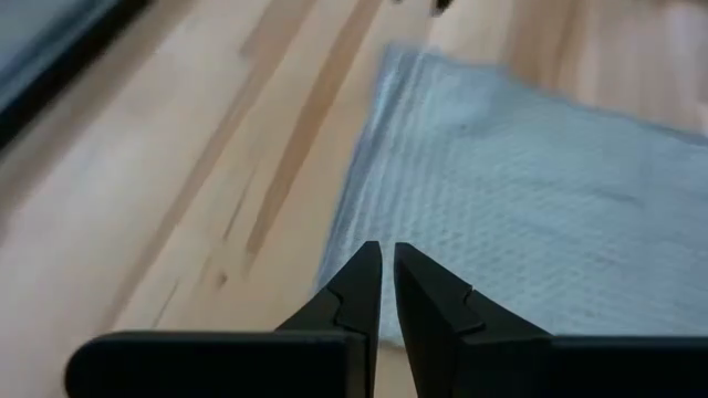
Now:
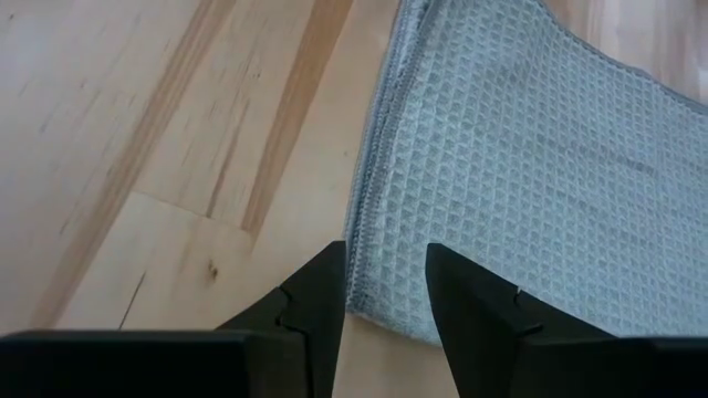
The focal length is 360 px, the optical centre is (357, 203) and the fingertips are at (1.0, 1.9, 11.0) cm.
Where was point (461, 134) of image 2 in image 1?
[422, 179]
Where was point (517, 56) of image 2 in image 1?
[477, 116]
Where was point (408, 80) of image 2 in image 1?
[377, 142]
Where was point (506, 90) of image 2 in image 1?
[466, 142]
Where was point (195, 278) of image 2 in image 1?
[211, 283]
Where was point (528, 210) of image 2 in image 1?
[489, 238]
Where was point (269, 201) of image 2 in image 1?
[266, 231]
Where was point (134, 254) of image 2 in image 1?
[172, 267]
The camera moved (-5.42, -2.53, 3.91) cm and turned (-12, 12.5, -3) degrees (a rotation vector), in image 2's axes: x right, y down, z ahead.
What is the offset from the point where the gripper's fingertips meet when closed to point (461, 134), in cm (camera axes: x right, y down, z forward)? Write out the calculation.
Match in image 1: (422, 179)
Lens distortion: small
Without the rotation = (422, 179) rotated by (12, -12.5, 3) degrees = (347, 103)
Disparity in x = 347 - 461 = -114 px
Pixels from centre = 347 - 357 = -10 px
Depth = (focal length · move right - pixels from centre · move ahead) / disparity = (360 · (-5.42) - (-10) · 3.91) / (-114) = (-1951.2 - (-39.1)) / (-114) = -1912.1 / (-114) = 16.8 cm
Right of the camera = (x - centre x) · depth / focal length = (461 - 357) · 16.8 / 360 = 4.9 cm
Down from the camera = (y - centre y) · depth / focal length = (134 - 203) · 16.8 / 360 = -3.2 cm
Offset = (right, down, depth) - fingertips = (4.9, -3.2, 16.8) - (1.0, 1.9, 11.0) = (3.9, -5.1, 5.8) cm
Is that point where the fingertips would close? no
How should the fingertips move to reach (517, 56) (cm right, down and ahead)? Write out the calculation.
Match in image 1: (477, 116)
Lens distortion: small
Without the rotation = (477, 116) rotated by (12, -12.5, 3) degrees = (406, 42)
Disparity in x = 406 - 517 = -111 px
Pixels from centre = 406 - 357 = 49 px
Depth = (focal length · move right - pixels from centre · move ahead) / disparity = (360 · (-5.42) - 49 · 3.91) / (-111) = (-1951.2 - 191.59) / (-111) = -2142.79 / (-111) = 19.3 cm
Right of the camera = (x - centre x) · depth / focal length = (517 - 357) · 19.3 / 360 = 8.6 cm
Down from the camera = (y - centre y) · depth / focal length = (56 - 203) · 19.3 / 360 = -7.9 cm
Offset = (right, down, depth) - fingertips = (8.6, -7.9, 19.3) - (1.0, 1.9, 11.0) = (7.6, -9.8, 8.3) cm
Is that point where the fingertips would close? no
